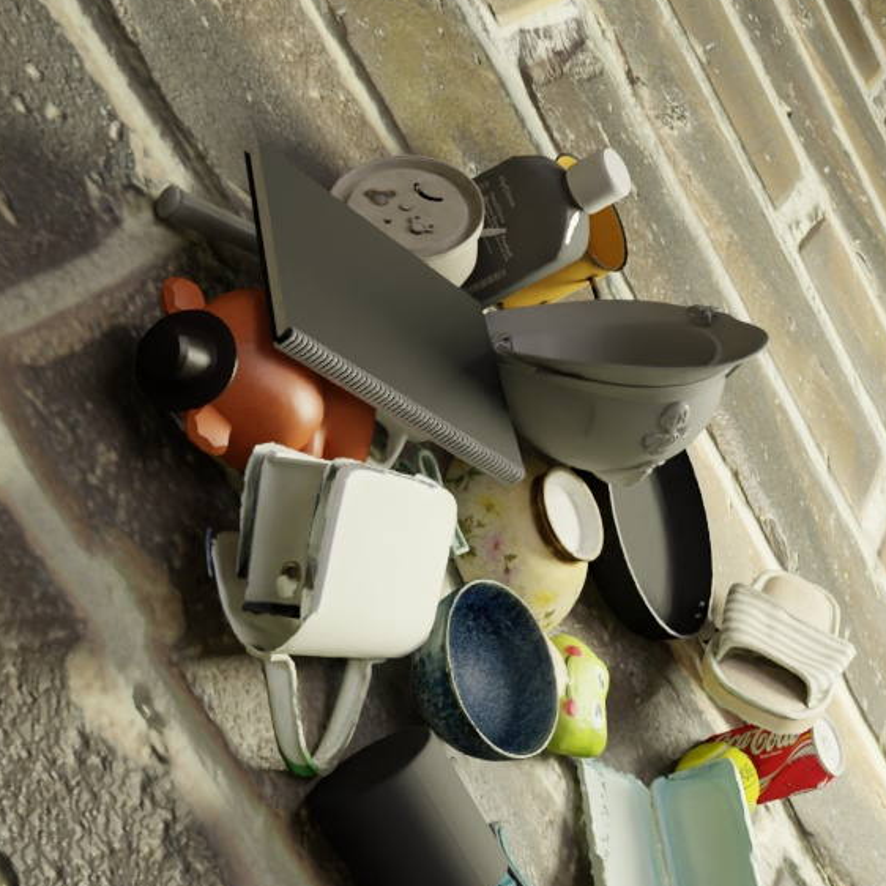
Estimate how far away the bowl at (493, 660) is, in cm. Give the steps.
Opposite edges: (484, 580), (484, 760)
Real span: about 11.2 cm
Apparent span = 760 - 580 = 180 px
Focal length: about 1450 px
Distance from the camera = focal length * real span / apparent span = 1450 * 11.2 / 180 = 90.2 cm
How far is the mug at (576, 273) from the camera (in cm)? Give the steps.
Opposite edges: (609, 148), (549, 303)
Real span: about 13.2 cm
Apparent span = sqrt((609 - 549)^2 + (303 - 148)^2) = 166 px
Distance from the camera = focal length * real span / apparent span = 1450 * 13.2 / 166 = 115.3 cm
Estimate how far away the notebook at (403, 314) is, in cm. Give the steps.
Opposite edges: (252, 152), (518, 479)
Real span: about 25.0 cm
Apparent span = sqrt((518 - 252)^2 + (479 - 152)^2) = 422 px
Distance from the camera = focal length * real span / apparent span = 1450 * 25.0 / 422 = 85.9 cm
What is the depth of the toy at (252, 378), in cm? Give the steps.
Opposite edges: (167, 278), (335, 459)
Real span: about 13.8 cm
Apparent span = sqrt((335 - 167)^2 + (459 - 278)^2) = 247 px
Distance from the camera = focal length * real span / apparent span = 1450 * 13.8 / 247 = 81.0 cm
